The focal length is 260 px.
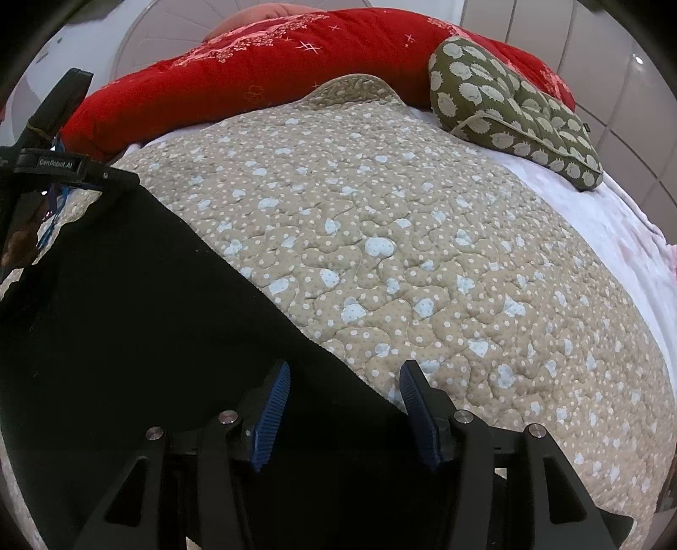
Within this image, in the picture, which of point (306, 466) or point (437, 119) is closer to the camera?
point (306, 466)

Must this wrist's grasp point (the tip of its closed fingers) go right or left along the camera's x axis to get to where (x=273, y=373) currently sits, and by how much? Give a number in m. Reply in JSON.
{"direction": "left", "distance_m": 0.029}

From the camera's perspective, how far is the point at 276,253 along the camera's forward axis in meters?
0.161

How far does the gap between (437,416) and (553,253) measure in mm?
218

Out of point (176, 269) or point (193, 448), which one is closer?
point (193, 448)

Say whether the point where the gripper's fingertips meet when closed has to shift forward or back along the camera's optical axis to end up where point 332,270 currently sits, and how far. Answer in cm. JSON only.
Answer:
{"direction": "forward", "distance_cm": 2.5}

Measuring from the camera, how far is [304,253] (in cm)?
16.1

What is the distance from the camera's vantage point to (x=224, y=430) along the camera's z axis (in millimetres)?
68

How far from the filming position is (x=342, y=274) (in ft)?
0.502

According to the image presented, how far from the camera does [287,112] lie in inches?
11.94

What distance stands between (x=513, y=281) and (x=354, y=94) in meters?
0.362

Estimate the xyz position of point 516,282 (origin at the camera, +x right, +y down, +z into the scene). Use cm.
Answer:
(12.5, -1.3, 15.5)

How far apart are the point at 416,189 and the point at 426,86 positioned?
0.322m

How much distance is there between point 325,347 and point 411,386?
4.9 centimetres

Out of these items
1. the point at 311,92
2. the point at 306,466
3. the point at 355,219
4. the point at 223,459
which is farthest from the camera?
the point at 311,92

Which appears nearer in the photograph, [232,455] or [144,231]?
[232,455]

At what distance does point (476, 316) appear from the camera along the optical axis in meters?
0.141

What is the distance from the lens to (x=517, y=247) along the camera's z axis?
17.7 cm

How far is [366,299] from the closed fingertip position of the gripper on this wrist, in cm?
4.2

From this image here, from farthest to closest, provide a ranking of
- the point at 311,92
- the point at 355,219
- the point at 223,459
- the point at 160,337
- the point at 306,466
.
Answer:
the point at 311,92
the point at 355,219
the point at 160,337
the point at 306,466
the point at 223,459

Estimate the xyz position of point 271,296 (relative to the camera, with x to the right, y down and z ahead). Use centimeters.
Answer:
(-3.8, -0.2, 14.4)

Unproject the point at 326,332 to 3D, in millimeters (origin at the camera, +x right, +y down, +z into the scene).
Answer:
(-7, 17, 134)

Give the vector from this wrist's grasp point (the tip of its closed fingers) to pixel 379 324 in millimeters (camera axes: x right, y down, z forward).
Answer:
(20, -24, 9)

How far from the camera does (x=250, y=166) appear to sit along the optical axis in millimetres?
221

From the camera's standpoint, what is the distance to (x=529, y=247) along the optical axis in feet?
0.593

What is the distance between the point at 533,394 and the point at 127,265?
27.0 centimetres

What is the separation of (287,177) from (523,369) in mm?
232
